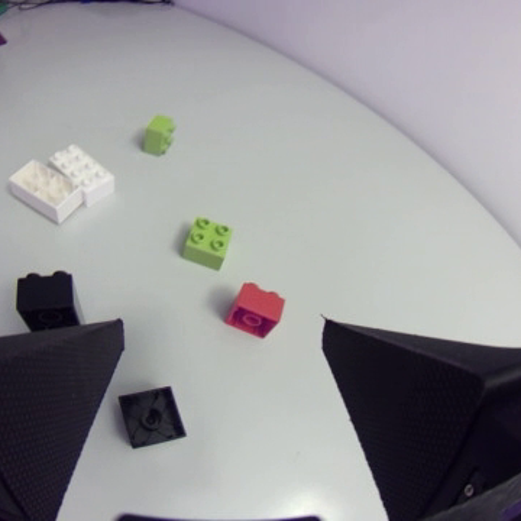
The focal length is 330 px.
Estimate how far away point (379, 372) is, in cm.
7.6
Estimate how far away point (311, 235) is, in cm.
31.6
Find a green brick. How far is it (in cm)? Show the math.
Position in the image: (209, 233)
Endpoints: (199, 264), (214, 223)
Apparent size = sqrt((214 - 199)^2 + (264 - 223)^2) = 44 px
True size: about 3.5 cm
Distance from the camera = focal length * true size / apparent size = 330 * 3.5 / 44 = 26.2 cm
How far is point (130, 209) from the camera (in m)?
0.278
